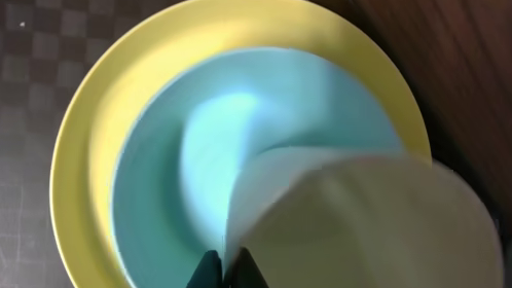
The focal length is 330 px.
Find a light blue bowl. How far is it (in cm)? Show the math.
Pixel: (262, 99)
Edges: (114, 238), (347, 73)
Span in the image = √((347 − 114)² + (238 − 73)²) = 286 px
Actual span ≈ 13.9 cm
Distance from the camera = focal length × actual span ÷ span in the image = 330 × 13.9 ÷ 286 = 16.0 cm
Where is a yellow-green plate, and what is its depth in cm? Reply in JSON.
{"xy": [221, 22], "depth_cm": 15.9}
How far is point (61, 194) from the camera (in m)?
0.15
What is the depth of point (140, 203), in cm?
16.3
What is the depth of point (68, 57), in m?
0.16
